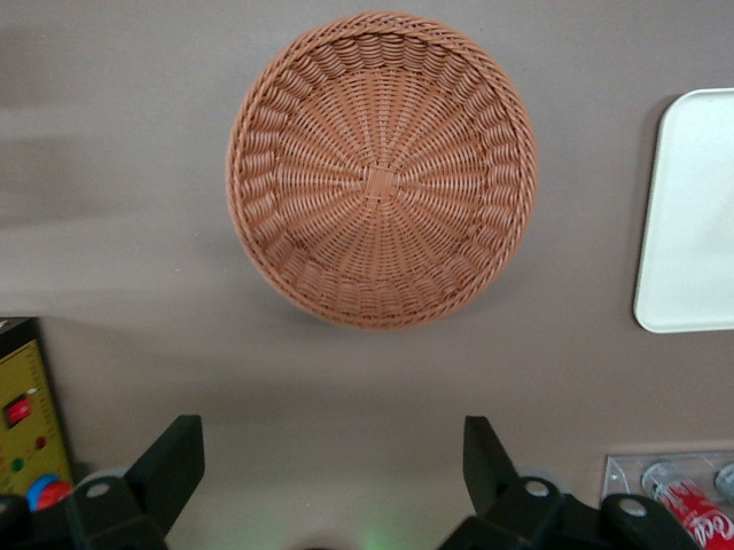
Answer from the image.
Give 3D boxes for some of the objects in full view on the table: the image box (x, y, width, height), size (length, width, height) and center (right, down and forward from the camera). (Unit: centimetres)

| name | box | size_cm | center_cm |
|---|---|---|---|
| round wicker basket | [227, 11, 309, 318] | [28.1, 27.8, 5.6] | [1.2, -9.1, 44.3] |

